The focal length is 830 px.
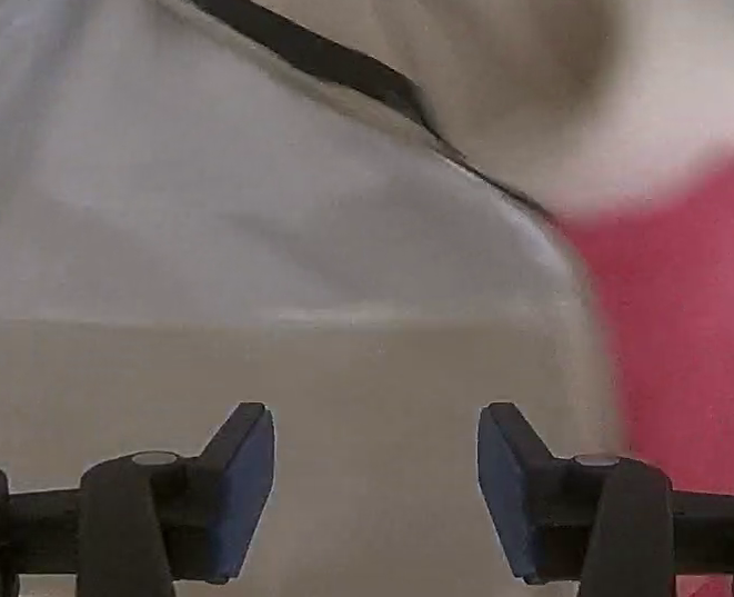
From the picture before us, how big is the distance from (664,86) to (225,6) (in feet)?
0.54

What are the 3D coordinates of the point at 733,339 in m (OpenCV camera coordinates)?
(0.103, 0.013, 0.217)

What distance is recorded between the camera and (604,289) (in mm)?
238

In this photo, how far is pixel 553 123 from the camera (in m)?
0.23

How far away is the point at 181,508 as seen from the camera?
0.10m

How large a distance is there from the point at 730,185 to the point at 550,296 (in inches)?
3.06

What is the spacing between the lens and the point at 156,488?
0.09m

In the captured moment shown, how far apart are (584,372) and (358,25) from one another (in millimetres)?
139

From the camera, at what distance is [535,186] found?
23.0 cm

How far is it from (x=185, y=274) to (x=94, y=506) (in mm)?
176

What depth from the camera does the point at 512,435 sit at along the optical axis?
11.3cm

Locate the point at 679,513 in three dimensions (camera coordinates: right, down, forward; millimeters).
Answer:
(35, 24, 86)

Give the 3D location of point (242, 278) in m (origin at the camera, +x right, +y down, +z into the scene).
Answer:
(-0.038, -0.006, 0.250)

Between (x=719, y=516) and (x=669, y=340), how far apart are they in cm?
14.6

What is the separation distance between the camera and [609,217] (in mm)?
251

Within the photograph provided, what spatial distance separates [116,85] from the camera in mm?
297

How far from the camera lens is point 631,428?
213 mm
